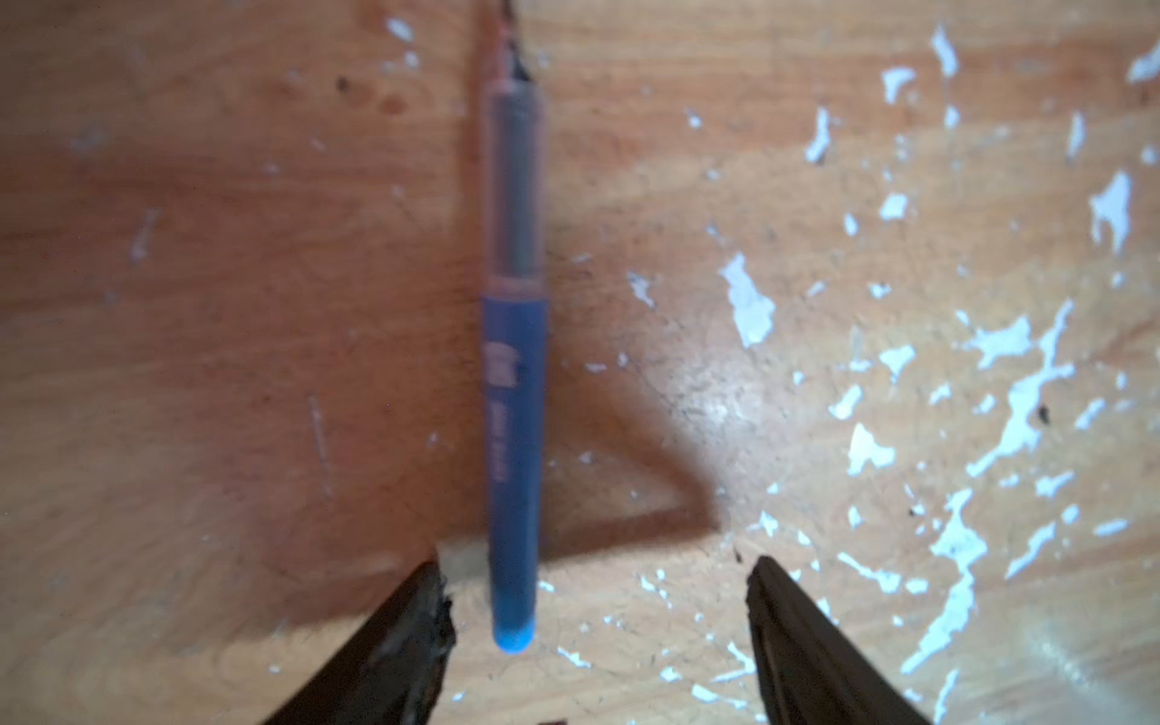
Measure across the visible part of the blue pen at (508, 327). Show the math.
True size ≈ 1.2 cm
Edges: (483, 327), (547, 327)
Size in the image = 547 − 483 = 64 px
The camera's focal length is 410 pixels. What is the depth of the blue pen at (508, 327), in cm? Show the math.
Distance = focal length × true size ÷ size in the image = 410 × 1.2 ÷ 64 = 7.7 cm
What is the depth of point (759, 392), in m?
0.097
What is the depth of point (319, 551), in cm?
8.8
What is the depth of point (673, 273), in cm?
8.4
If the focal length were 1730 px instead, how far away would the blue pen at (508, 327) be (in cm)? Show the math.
Distance = focal length × true size ÷ size in the image = 1730 × 1.2 ÷ 64 = 32.4 cm
